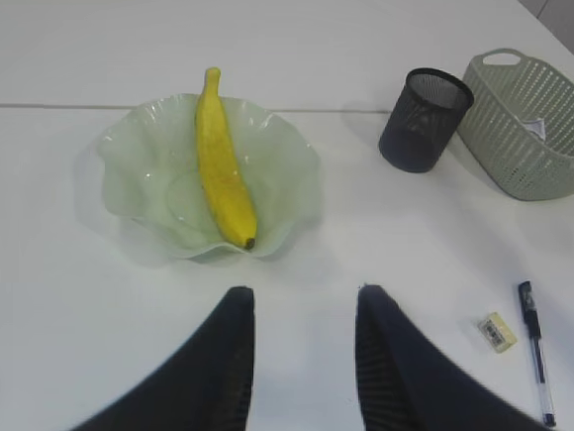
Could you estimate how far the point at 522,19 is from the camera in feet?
3.213

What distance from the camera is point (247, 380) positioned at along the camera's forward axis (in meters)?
0.110

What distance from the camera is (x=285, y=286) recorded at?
46.3 cm

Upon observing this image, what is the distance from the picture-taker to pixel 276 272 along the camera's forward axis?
18.54 inches

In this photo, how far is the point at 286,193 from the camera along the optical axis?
1.679 feet

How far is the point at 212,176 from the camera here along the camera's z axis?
1.602 ft

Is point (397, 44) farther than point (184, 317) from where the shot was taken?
Yes

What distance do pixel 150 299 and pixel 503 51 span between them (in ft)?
1.831

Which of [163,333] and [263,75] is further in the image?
[263,75]

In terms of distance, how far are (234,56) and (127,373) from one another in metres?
0.461

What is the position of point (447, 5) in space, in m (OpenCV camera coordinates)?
(0.320, -0.418, 0.949)

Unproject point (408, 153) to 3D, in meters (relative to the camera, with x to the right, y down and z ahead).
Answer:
(0.148, -0.076, 0.587)

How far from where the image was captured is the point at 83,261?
1.433ft

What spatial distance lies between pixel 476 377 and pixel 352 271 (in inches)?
5.69

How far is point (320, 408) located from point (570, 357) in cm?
26.4

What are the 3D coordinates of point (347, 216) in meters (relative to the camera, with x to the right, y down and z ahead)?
(0.067, 0.001, 0.536)

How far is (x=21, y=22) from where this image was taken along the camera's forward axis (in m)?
0.632

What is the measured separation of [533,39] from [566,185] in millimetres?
485

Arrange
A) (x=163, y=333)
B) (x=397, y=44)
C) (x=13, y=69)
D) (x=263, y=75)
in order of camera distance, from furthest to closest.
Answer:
(x=397, y=44) → (x=263, y=75) → (x=13, y=69) → (x=163, y=333)

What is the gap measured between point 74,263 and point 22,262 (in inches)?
1.61

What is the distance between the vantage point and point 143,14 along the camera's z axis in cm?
70.4

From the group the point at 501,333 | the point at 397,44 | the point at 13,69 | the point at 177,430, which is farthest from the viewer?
the point at 397,44

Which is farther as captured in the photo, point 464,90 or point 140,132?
point 464,90
